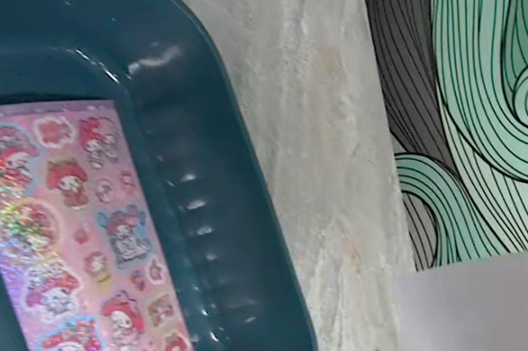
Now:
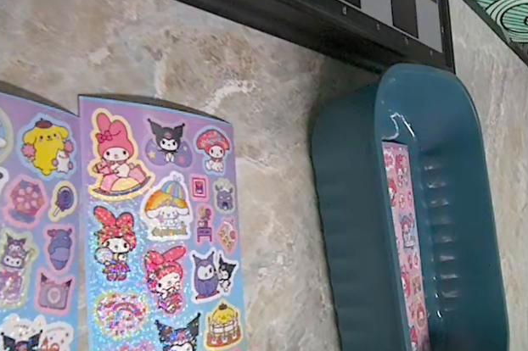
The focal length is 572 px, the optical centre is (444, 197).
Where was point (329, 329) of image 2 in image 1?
out of view
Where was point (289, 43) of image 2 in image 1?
out of view
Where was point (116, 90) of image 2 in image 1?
out of view
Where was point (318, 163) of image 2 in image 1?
out of view
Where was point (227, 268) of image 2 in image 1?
out of view
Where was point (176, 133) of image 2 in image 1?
out of view
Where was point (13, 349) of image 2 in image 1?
out of view
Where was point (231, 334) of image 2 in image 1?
out of view
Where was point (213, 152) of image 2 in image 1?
out of view
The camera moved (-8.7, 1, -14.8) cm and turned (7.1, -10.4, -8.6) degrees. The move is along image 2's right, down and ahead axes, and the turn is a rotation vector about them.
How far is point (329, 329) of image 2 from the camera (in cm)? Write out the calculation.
Same point in image 1: out of view, so can't triangulate
Depth ≈ 39.4 cm
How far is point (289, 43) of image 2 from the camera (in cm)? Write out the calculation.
Same point in image 1: out of view, so can't triangulate
Depth ≈ 38.9 cm
